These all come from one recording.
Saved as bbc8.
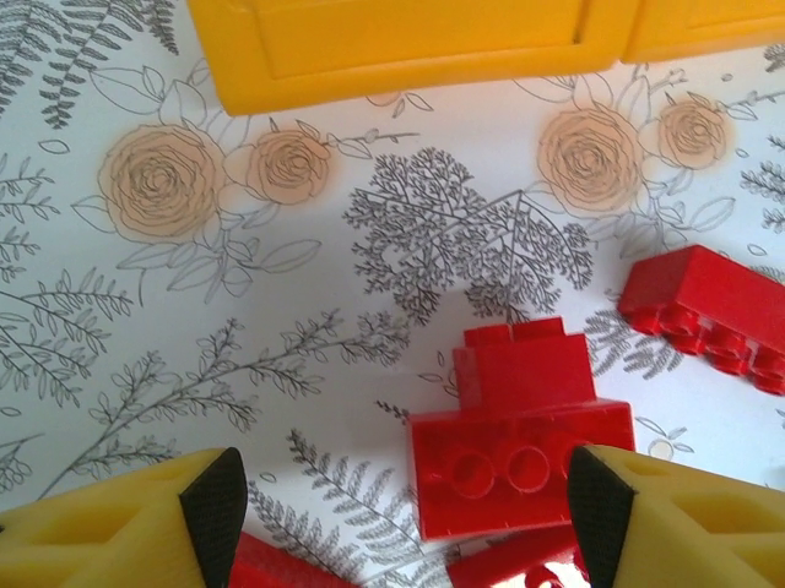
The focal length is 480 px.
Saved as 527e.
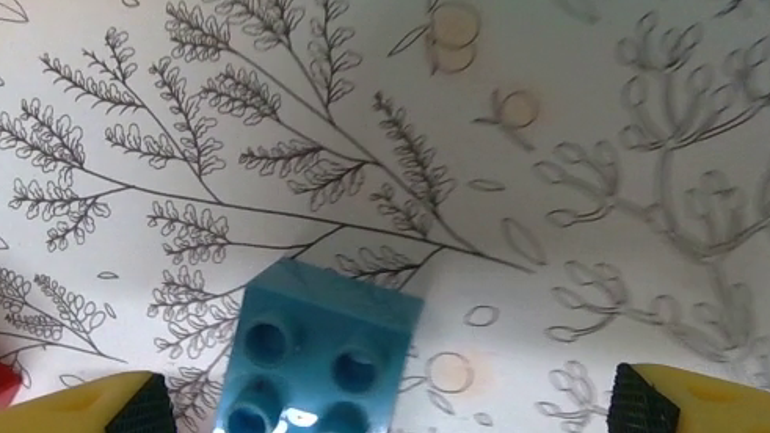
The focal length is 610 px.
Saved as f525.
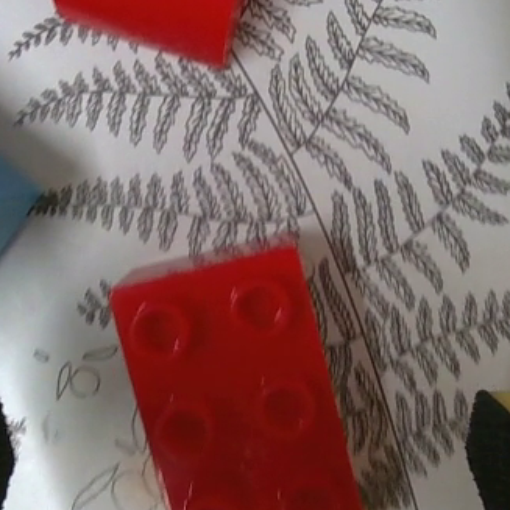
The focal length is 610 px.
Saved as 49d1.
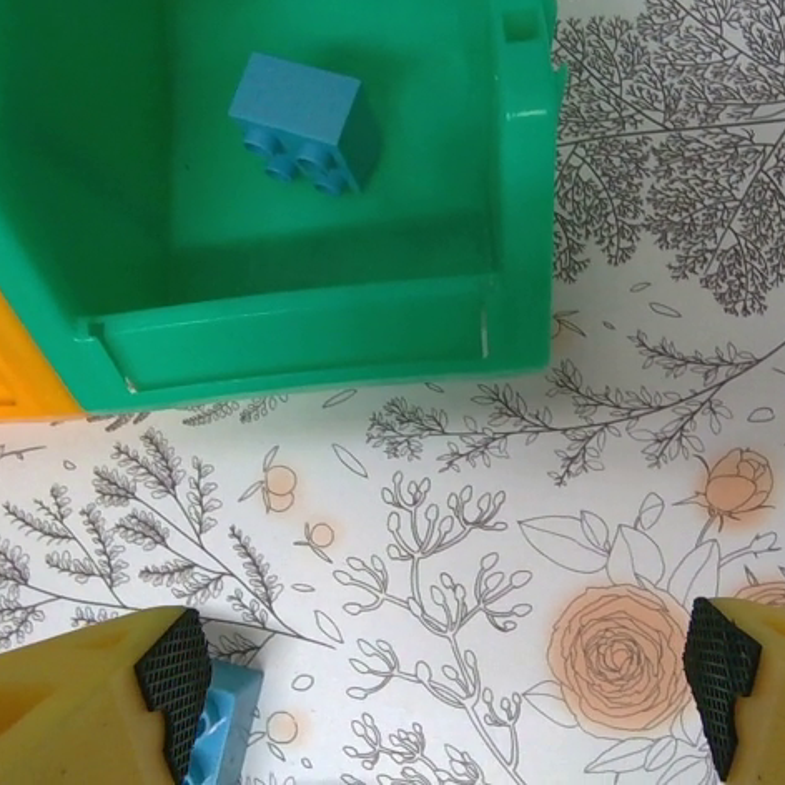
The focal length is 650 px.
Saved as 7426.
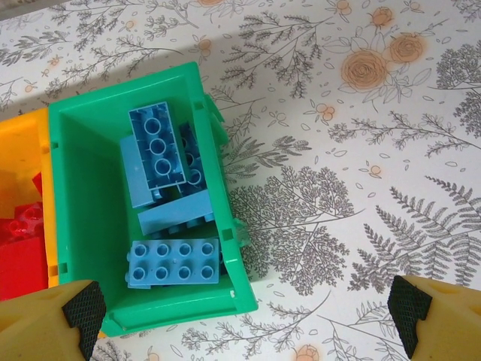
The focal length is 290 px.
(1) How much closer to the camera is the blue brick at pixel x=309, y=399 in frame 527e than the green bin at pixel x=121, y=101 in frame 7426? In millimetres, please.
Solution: 109 mm
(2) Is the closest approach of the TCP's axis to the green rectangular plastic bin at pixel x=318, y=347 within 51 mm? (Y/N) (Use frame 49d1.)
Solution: Y
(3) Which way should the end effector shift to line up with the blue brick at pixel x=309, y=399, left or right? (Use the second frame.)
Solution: left
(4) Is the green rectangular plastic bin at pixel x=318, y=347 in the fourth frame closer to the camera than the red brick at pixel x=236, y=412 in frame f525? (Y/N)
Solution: N
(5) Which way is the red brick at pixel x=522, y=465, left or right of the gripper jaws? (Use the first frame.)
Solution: right
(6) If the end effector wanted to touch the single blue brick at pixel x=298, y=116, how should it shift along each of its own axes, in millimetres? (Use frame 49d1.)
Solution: left: 37 mm; up: 64 mm; forward: 112 mm
